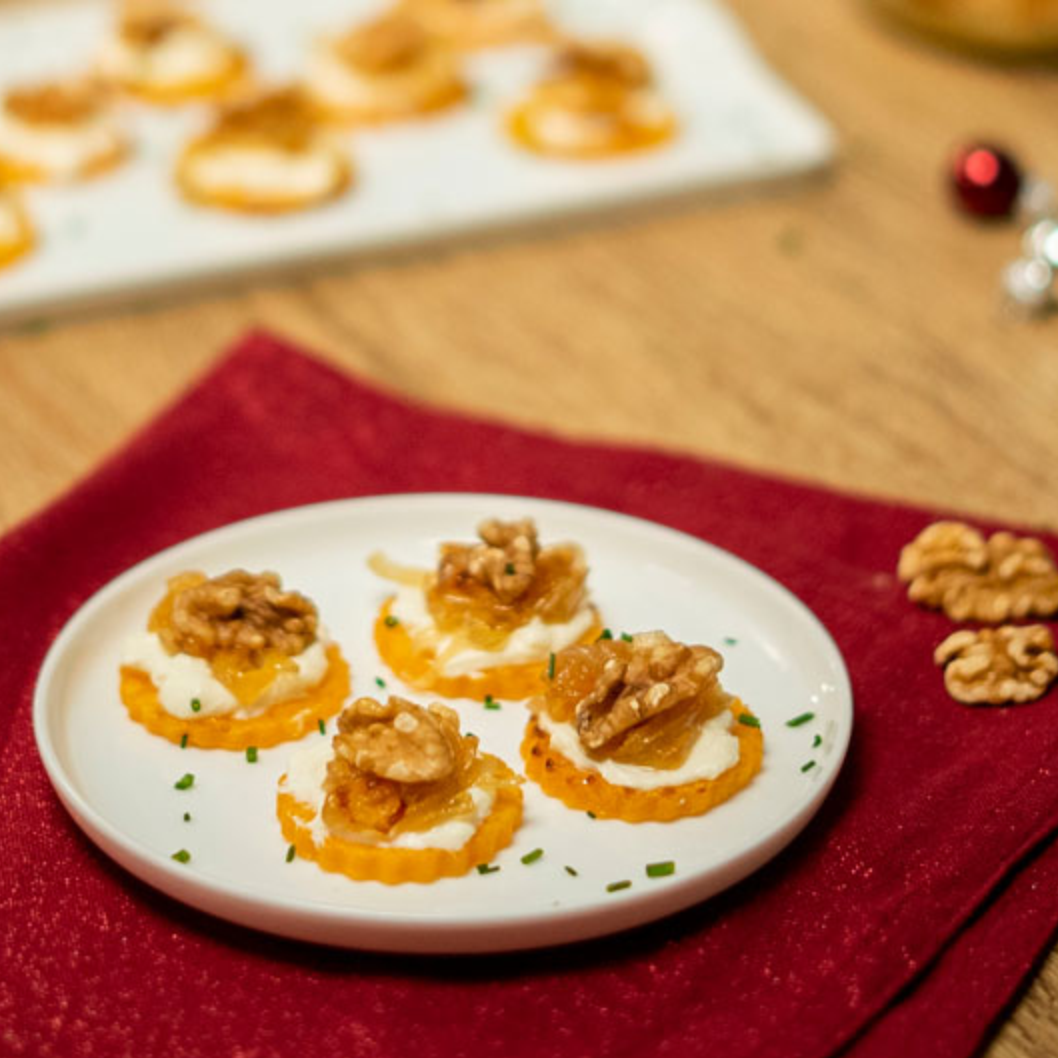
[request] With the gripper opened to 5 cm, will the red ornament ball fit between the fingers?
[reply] Yes.
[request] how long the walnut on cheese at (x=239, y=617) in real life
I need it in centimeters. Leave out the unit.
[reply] 3.2
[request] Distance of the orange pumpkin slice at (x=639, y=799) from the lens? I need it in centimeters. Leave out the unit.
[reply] 49.0
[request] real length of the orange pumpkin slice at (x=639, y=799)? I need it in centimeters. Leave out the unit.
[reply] 4.4
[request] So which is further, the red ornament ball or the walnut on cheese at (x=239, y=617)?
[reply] red ornament ball
